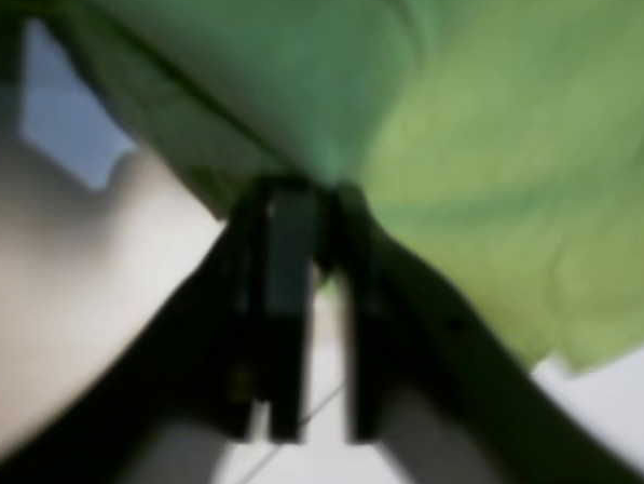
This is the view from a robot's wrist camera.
What's the depth of the spot at (1,140) in this frame? Answer: roughly 112 mm
How far does the camera sit from the spot at (14,139)? Answer: roughly 113 mm
What's the z-distance of the spot at (58,230) from the camera? Answer: roughly 125 mm
How far from the spot at (14,139) is the spot at (135,214)? Answer: roughly 27 mm
The spot at (135,214) is how far from the camera? Answer: roughly 127 mm
